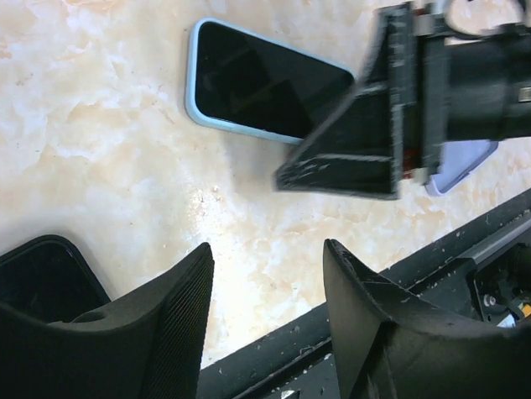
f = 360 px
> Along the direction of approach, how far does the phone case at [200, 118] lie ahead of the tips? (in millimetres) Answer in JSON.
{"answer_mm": 118}
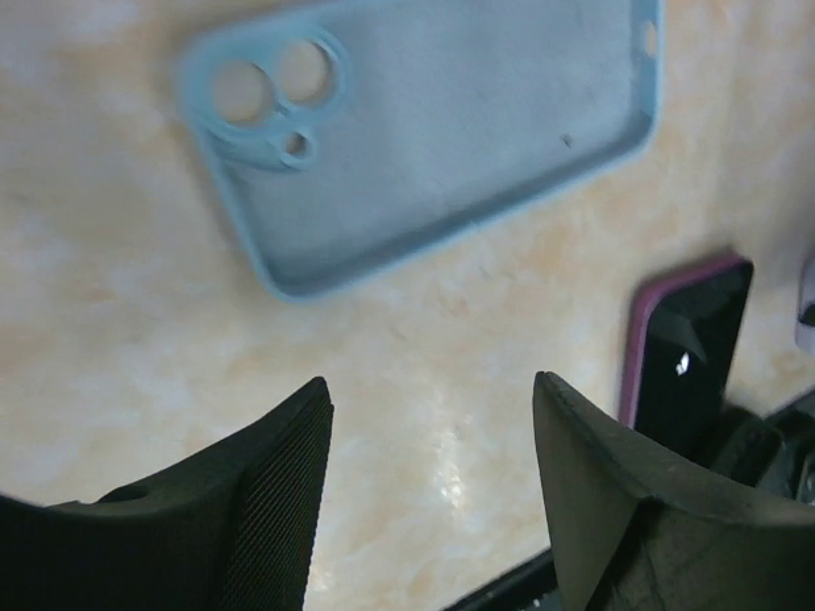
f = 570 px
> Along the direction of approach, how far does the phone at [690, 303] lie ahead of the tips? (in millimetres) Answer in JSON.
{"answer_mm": 92}
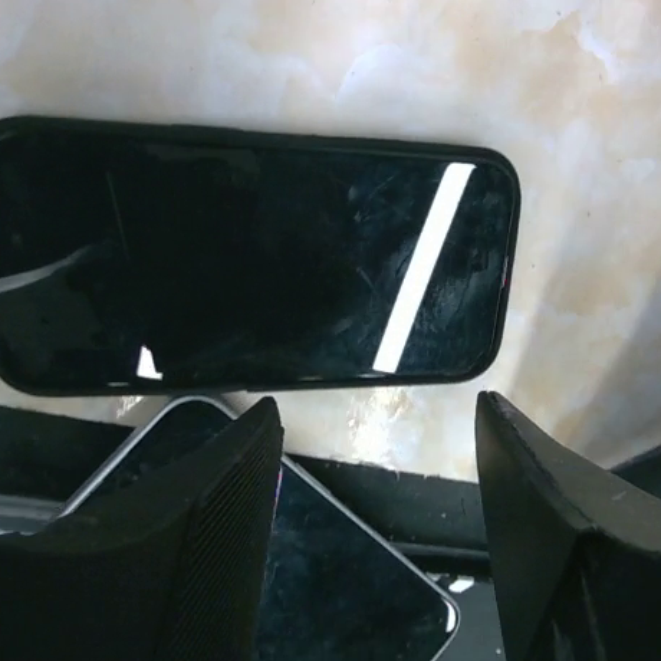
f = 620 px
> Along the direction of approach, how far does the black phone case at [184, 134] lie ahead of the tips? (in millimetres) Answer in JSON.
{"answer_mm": 61}
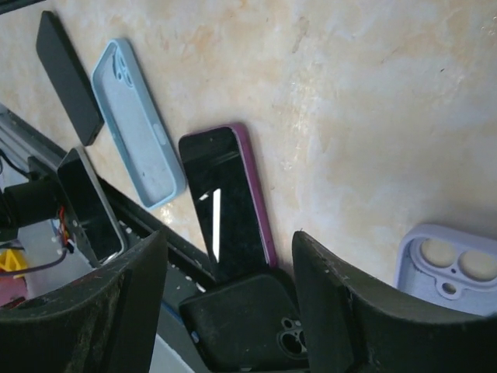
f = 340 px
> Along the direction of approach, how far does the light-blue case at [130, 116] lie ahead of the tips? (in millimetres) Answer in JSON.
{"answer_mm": 181}
